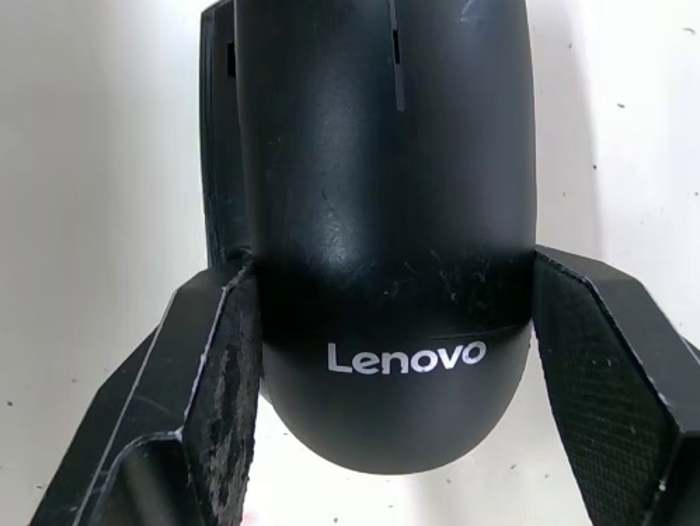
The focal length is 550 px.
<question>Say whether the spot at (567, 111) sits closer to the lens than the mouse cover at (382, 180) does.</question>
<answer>No.</answer>
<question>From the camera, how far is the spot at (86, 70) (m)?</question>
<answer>0.124 m.</answer>
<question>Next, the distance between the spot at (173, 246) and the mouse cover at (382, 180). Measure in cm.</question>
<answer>6.5 cm.</answer>
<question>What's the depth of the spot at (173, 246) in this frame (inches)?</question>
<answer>5.0 in.</answer>
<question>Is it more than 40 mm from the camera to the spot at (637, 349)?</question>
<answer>Yes.</answer>
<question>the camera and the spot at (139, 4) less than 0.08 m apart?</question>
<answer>No.</answer>
